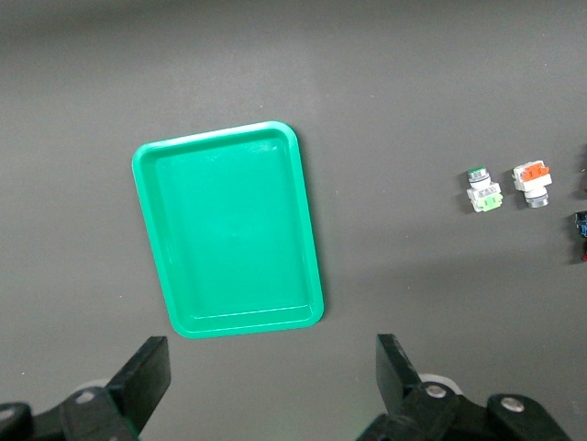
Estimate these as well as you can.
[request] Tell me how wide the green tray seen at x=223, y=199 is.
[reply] approximately 10 in
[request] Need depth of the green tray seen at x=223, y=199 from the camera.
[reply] approximately 23 in
